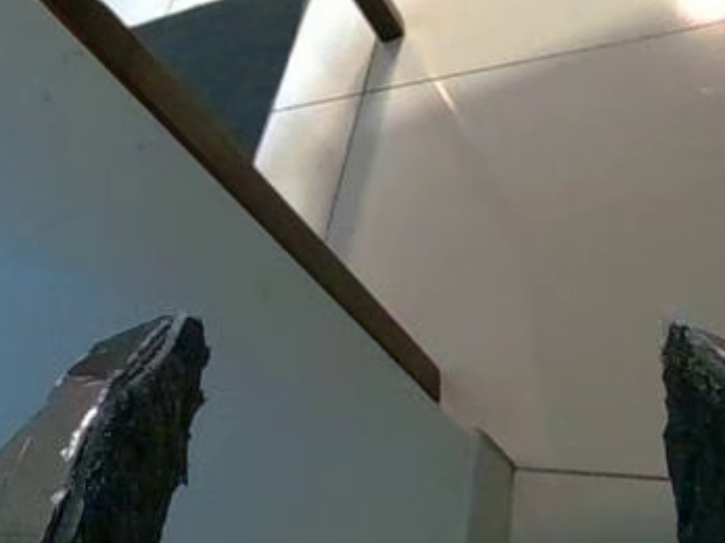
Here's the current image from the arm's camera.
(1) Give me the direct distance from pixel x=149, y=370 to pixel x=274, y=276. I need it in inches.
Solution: Approx. 17.8 inches.
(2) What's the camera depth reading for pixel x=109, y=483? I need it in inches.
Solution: Approx. 3.3 inches.
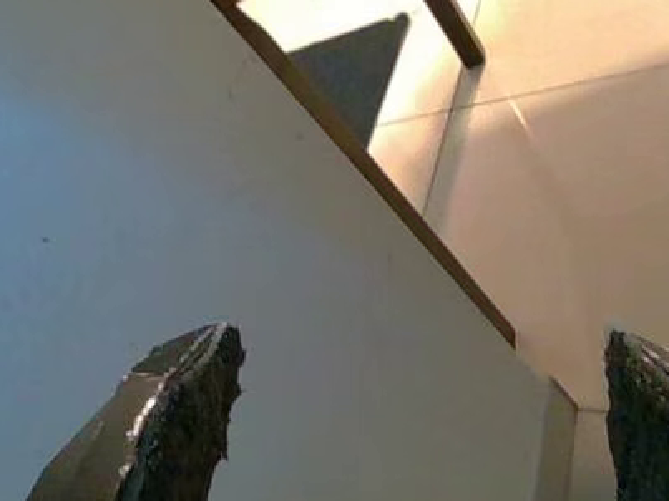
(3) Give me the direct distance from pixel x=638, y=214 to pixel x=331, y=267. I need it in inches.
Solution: Approx. 22.4 inches.
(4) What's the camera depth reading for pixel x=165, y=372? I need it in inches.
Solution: Approx. 3.7 inches.
